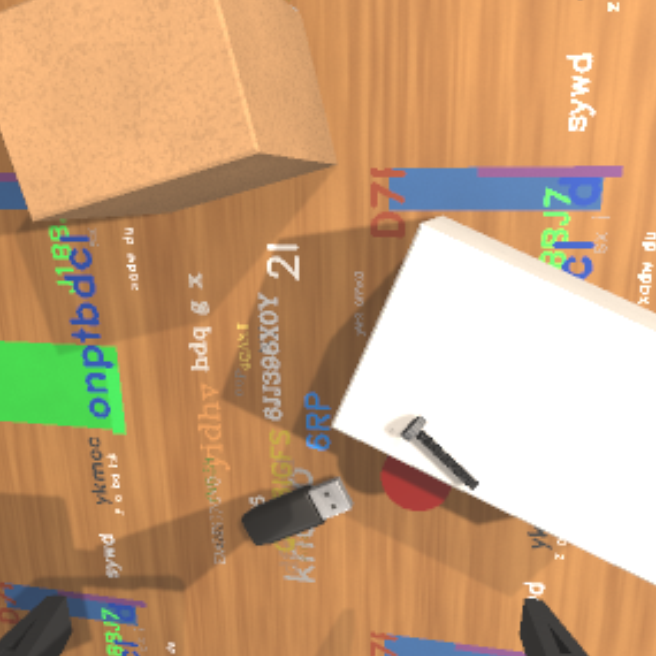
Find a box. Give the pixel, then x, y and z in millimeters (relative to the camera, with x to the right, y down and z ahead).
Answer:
(560,399), at (56, 18, 157)

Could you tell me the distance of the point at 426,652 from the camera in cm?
24.3

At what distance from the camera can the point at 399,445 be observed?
17.0 centimetres

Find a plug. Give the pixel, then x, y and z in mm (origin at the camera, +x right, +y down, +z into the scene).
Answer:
(295,512), at (-12, 68, 236)

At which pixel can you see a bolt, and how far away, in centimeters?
(438,449), 16.2 centimeters

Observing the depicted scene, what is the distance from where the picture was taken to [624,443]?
0.155 m

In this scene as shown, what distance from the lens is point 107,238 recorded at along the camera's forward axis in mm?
244

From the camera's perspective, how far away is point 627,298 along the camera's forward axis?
0.202 m

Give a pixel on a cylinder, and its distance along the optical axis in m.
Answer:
[413,486], 0.209 m
